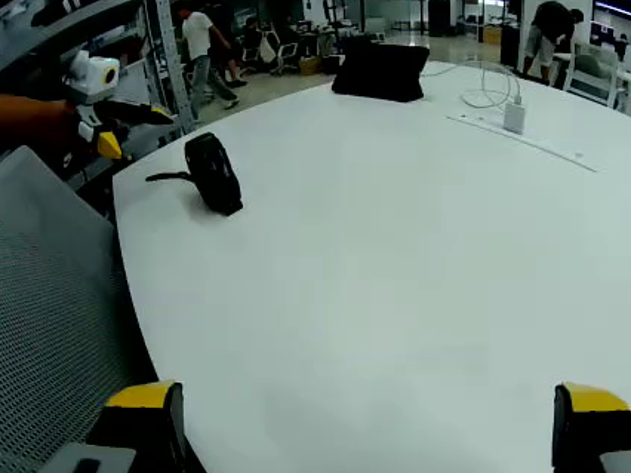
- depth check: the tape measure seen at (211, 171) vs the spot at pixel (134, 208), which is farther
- the spot at pixel (134, 208)
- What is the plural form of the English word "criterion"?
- The plural form of "criterion" is "criteria".
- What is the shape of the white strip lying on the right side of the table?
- The strip is long, thin and straight.
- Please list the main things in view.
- Table, black objects, white adapter, cable, strip, chairs, people, gripper fingers
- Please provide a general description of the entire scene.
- The photo shows a bright work surface in a busy indoor workspace, with a few items placed toward its far side. Yellow and black gripper parts appear along the lower edge, and another robotic gripper is visible at the left. People and furniture can be seen in the background.
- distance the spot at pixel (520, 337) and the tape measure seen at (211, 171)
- about 14.1 inches
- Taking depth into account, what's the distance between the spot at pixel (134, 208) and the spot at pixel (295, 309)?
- about 14.0 inches
